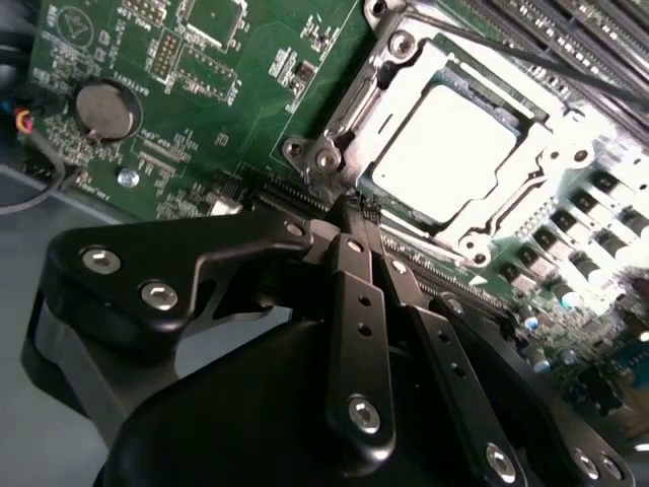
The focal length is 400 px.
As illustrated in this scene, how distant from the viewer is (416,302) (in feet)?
0.359

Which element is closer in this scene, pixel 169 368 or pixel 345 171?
pixel 169 368

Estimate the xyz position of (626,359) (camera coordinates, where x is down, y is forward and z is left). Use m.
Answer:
(0.061, 0.204, -0.156)

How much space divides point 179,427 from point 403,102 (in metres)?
0.120

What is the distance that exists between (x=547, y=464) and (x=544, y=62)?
0.122 meters

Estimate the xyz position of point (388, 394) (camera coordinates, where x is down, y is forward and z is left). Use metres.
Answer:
(0.026, 0.069, -0.011)

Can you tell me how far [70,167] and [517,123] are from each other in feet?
0.572

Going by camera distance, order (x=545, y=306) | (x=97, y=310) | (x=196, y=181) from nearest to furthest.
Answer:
(x=97, y=310) → (x=196, y=181) → (x=545, y=306)

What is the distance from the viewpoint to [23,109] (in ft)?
0.435

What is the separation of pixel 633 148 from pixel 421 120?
8.4 centimetres

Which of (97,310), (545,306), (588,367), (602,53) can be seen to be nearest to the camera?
(97,310)

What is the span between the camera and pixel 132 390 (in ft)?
0.213

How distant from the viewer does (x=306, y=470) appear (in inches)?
2.32

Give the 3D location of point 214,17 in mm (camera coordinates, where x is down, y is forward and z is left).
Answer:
(-74, 132, 36)

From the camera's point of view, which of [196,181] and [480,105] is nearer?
[480,105]

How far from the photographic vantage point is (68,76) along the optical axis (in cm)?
14.4

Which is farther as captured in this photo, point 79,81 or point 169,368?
point 79,81

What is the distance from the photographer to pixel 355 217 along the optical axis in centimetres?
14.2

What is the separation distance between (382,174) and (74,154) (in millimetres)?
123

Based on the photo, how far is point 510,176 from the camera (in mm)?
151

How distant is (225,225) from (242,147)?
0.216 feet

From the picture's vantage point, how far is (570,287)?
18.0 centimetres

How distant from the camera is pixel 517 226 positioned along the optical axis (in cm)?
16.9
